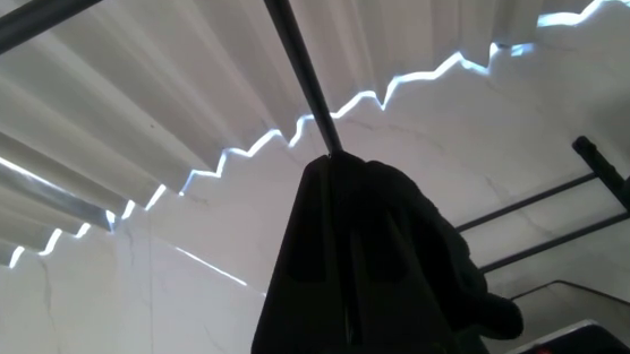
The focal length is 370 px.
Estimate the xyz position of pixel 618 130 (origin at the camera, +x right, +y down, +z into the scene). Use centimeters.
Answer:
(97.1, -14.9, 120.8)

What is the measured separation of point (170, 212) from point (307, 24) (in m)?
0.966

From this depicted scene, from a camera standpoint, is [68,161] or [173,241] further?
[173,241]

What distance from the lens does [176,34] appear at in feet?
3.471

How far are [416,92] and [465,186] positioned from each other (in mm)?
448

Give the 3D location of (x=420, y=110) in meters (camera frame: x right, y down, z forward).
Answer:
(0.416, -0.262, 1.463)

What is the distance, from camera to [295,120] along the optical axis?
61.08 inches

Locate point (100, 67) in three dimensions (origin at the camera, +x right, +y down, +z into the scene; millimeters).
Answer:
(-621, -319, 1037)

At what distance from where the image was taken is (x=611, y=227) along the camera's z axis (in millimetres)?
1094

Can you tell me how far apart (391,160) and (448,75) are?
448 millimetres

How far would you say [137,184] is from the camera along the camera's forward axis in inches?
60.44

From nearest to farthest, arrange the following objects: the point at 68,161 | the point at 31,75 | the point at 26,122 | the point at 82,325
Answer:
the point at 31,75 → the point at 26,122 → the point at 68,161 → the point at 82,325

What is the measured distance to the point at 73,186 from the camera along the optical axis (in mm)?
1400

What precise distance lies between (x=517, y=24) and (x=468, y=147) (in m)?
0.495

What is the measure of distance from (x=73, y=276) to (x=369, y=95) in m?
1.498

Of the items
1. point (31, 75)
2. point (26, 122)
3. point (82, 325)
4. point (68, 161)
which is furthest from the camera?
point (82, 325)

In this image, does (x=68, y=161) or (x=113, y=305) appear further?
(x=113, y=305)

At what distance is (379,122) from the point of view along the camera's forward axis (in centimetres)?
149.3

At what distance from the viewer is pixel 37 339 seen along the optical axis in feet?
4.810

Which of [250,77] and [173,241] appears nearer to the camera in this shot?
[250,77]

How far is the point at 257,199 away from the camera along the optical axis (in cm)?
148.4

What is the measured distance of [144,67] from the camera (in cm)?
112.1

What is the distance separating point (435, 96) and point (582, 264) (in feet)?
2.458
